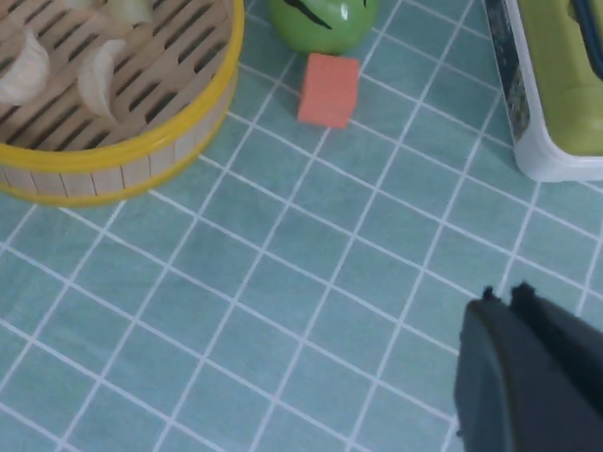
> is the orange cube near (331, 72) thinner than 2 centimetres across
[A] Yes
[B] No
B
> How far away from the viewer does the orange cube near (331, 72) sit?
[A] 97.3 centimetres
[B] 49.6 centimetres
B
